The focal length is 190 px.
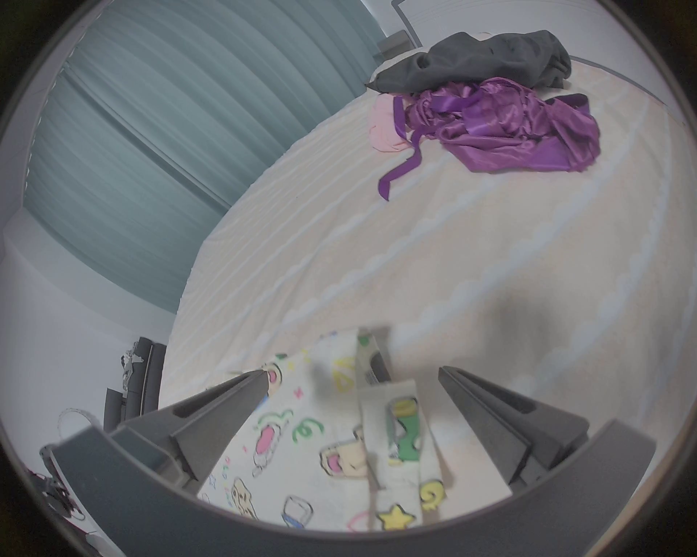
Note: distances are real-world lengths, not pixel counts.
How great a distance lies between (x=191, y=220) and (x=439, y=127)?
1717mm

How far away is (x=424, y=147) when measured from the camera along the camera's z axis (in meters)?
0.229

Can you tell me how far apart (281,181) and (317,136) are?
0.293 meters

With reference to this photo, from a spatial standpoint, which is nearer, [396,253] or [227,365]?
[396,253]

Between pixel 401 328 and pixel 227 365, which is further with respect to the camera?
pixel 227 365

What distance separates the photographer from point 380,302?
0.161 meters

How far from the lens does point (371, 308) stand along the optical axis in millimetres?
164

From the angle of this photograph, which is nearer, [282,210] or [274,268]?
[274,268]

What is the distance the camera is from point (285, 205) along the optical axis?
419 millimetres

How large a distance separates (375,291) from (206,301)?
51.6 centimetres

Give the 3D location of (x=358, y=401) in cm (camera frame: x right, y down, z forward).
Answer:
(0.6, 7.1, 9.8)

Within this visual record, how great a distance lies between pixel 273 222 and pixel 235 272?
0.488 ft

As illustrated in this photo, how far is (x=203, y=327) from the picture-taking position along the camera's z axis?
0.389m

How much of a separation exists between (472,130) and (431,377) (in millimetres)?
255

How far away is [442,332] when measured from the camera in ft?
0.402

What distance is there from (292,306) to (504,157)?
0.298 metres

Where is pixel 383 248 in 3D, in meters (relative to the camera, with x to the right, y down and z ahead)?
(0.036, -0.031, 0.187)

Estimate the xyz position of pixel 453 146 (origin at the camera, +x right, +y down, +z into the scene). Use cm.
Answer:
(12.9, -16.1, 18.1)

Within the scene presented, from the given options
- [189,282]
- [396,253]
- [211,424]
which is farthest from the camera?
[189,282]

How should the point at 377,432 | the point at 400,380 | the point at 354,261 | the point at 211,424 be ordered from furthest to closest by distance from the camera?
the point at 354,261, the point at 400,380, the point at 377,432, the point at 211,424

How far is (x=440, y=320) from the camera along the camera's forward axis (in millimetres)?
127

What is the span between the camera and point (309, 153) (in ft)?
1.845

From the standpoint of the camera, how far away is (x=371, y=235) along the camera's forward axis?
204mm
